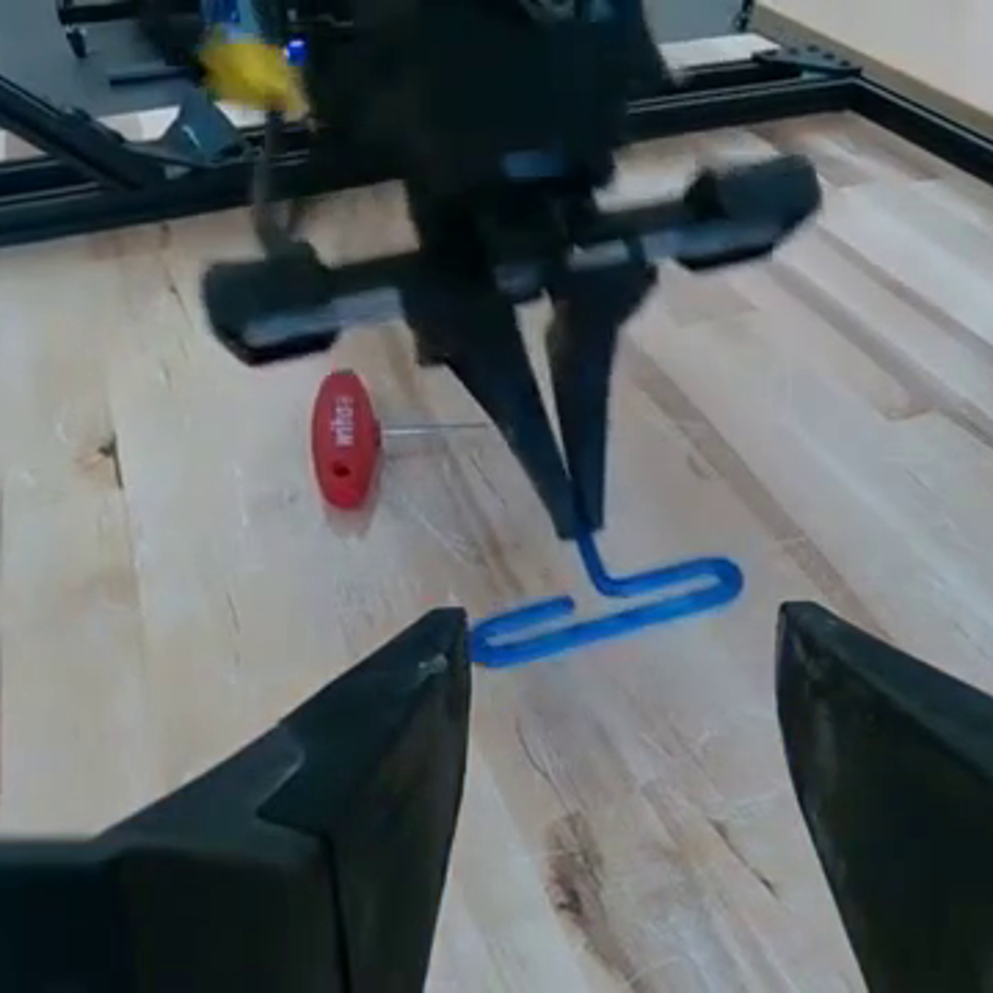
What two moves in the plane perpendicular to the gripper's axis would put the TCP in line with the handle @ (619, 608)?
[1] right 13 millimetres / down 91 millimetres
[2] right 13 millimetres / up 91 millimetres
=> 1
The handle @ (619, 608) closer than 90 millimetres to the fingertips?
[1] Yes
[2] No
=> 2
